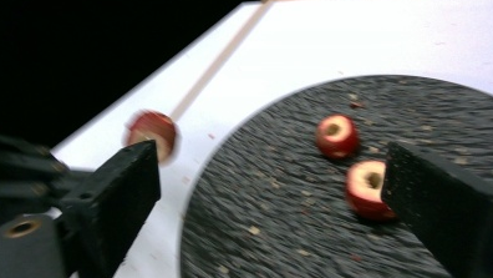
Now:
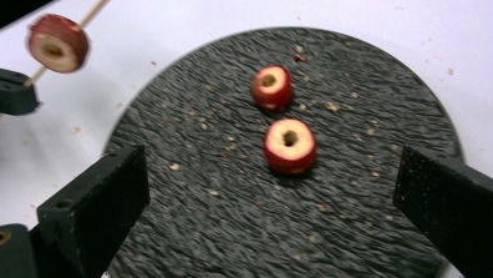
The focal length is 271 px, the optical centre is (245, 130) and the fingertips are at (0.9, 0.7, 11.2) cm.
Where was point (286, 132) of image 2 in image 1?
[368, 174]
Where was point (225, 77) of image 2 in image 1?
[285, 136]
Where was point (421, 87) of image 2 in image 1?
out of view
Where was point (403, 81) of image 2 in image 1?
[480, 104]
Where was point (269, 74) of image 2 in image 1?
[331, 123]
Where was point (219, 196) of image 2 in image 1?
[309, 255]
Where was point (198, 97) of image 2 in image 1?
[263, 159]
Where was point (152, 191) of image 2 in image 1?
[236, 259]
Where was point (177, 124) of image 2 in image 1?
[247, 187]
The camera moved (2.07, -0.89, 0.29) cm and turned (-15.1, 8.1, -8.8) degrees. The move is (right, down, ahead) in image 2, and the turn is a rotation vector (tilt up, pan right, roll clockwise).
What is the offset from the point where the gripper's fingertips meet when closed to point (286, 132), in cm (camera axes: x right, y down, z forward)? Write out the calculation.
Match in image 1: (368, 174)
Lens distortion: small
Corrected for the turn = (368, 174) rotated by (15.1, -8.1, 8.8) degrees = (321, 116)
Shift in x = 321 - 286 = 35 px
Pixels from centre = 321 - 245 = 76 px
Depth = (focal length × move right - pixels from centre × move ahead) / shift = (271 × 2.07 - 76 × 0.29) / 35 = (560.97 - 22.04) / 35 = 538.93 / 35 = 15.4 cm
Right of the camera = (x - centre x) × depth / focal length = (286 - 245) × 15.4 / 271 = 2.3 cm
Down from the camera = (y - centre y) × depth / focal length = (132 - 130) × 15.4 / 271 = 0.1 cm
From the fingertips = (right, down, depth) - fingertips = (2.3, 0.1, 15.4) - (0.9, 0.7, 11.2) = (1.4, -0.6, 4.2) cm
If I closed now, would that point be between the fingertips? no
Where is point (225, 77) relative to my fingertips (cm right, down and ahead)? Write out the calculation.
Match in image 1: (285, 136)
Lens distortion: small
Corrected for the turn = (285, 136) rotated by (15.1, -8.1, 8.8) degrees = (251, 67)
Shift in x = 251 - 225 = 26 px
Pixels from centre = 251 - 245 = 6 px
Depth = (focal length × move right - pixels from centre × move ahead) / shift = (271 × 2.07 - 6 × 0.29) / 26 = (560.97 - 1.74) / 26 = 559.23 / 26 = 21.5 cm
Right of the camera = (x - centre x) × depth / focal length = (225 - 245) × 21.5 / 271 = -1.6 cm
Down from the camera = (y - centre y) × depth / focal length = (77 - 130) × 21.5 / 271 = -4.2 cm
From the fingertips = (right, down, depth) - fingertips = (-1.6, -4.2, 21.5) - (0.9, 0.7, 11.2) = (-2.5, -4.9, 10.3) cm
If I closed now, would that point be between the fingertips? no
